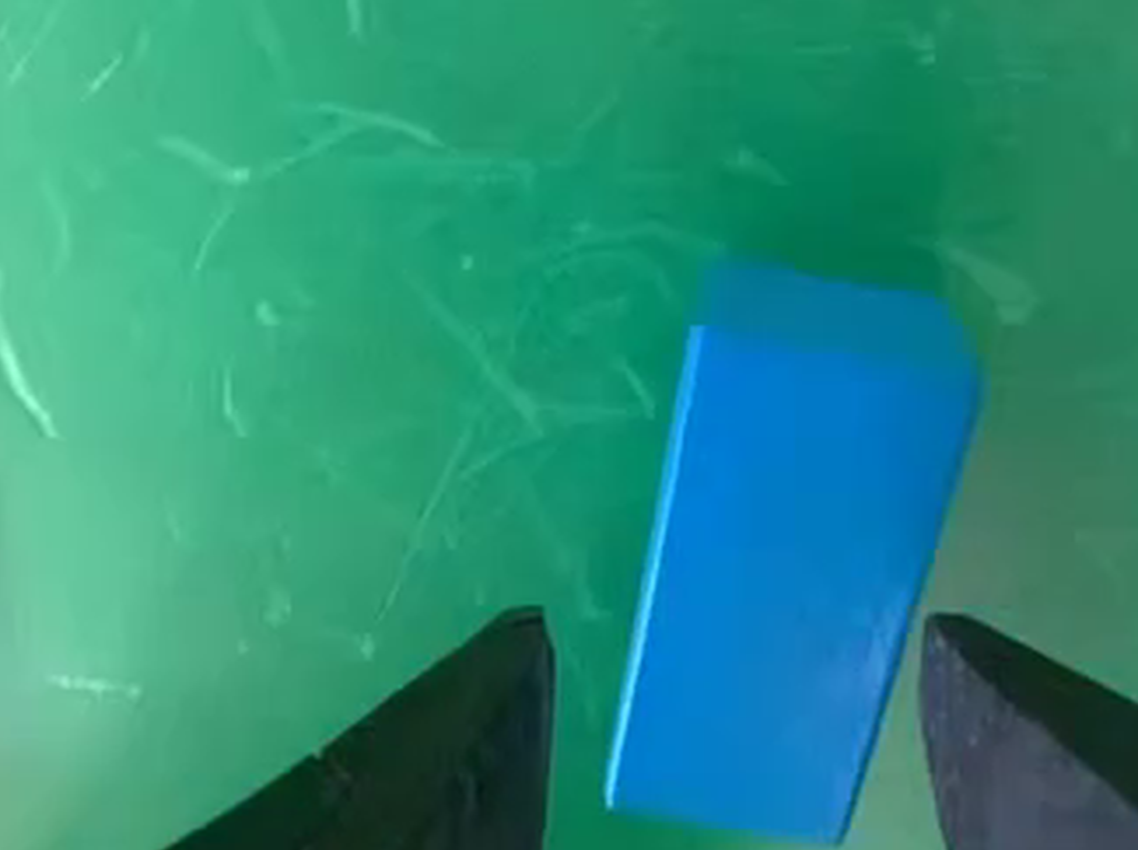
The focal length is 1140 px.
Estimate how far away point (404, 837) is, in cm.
6.3
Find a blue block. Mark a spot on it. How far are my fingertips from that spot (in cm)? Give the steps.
Where the fingertips would meet: pixel (741, 659), depth ≈ 11.0 cm
Blue block: pixel (824, 404), depth ≈ 10.7 cm
Forward = object depth - fingertip depth = 10.7 - 11.0 = -0.3 cm
Right of the fingertips ≈ 0.8 cm
Down from the fingertips ≈ -2.4 cm
Straight-line distance = √(forward² + right² + down²) = √((-0.3)² + 0.8² + (-2.4)²) = 2.5 cm
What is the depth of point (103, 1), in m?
0.129
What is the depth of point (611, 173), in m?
0.132
